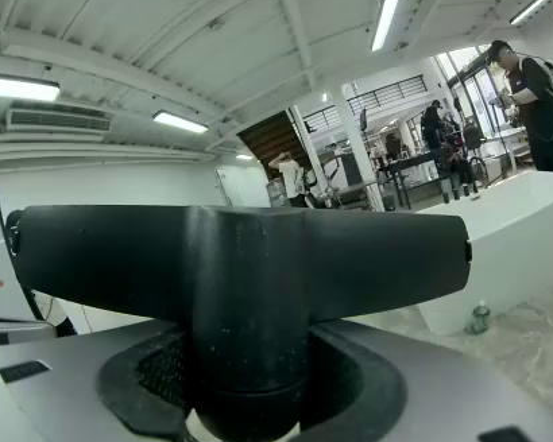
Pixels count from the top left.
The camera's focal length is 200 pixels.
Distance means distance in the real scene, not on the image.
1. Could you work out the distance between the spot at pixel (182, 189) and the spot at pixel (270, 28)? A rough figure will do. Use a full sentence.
The spot at pixel (182, 189) and the spot at pixel (270, 28) sit about 11 feet from each other.
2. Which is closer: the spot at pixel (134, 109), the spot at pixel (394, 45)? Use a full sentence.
In this photo, of the spot at pixel (134, 109) and the spot at pixel (394, 45), the one closer to the camera is the spot at pixel (134, 109).
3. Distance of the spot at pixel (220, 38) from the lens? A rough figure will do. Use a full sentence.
The distance from the camera to the spot at pixel (220, 38) is 5 feet.
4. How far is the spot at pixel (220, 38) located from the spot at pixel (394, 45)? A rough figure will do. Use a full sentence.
The spot at pixel (394, 45) lies at a distance from the spot at pixel (220, 38) of about 10 feet.
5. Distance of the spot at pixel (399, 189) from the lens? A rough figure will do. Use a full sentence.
From where the picture was taken, the spot at pixel (399, 189) is about 11 feet away.
